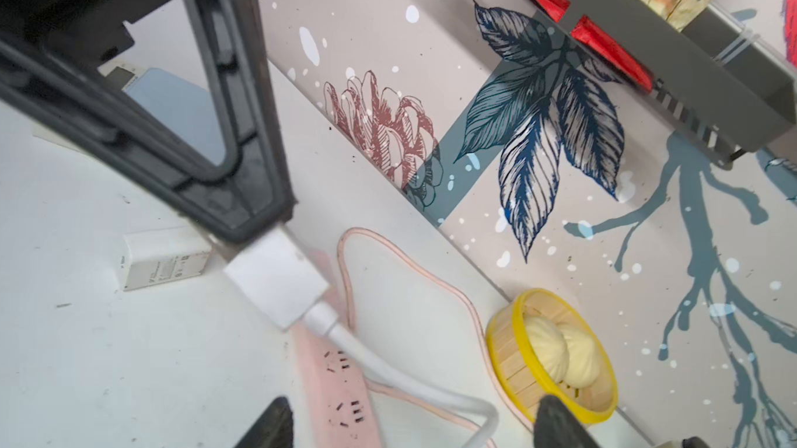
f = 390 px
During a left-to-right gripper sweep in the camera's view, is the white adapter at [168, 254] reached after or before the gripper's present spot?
before

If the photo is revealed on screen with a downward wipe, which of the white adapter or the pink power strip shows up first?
the white adapter

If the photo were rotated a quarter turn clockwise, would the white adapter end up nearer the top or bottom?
top

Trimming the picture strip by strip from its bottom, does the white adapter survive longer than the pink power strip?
yes

